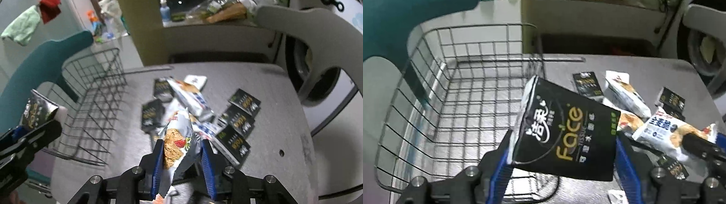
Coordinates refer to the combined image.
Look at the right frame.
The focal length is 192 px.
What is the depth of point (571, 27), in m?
0.93
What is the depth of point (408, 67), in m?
0.28
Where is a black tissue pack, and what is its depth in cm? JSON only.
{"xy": [562, 136], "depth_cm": 10.0}
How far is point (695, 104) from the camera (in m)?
0.38
